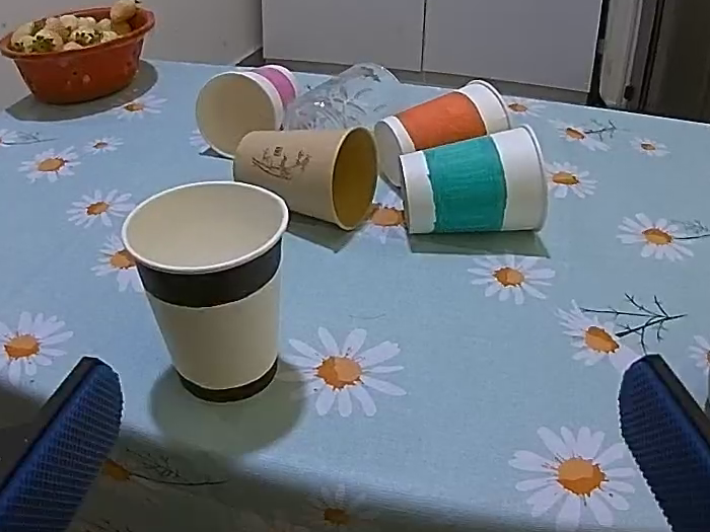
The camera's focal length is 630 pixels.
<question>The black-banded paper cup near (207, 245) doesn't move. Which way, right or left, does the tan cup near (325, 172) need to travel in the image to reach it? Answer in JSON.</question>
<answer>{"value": "left"}</answer>
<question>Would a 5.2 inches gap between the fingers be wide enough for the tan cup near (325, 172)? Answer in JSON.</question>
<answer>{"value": true}</answer>
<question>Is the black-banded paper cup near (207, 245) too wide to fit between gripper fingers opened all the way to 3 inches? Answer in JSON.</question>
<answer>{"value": false}</answer>
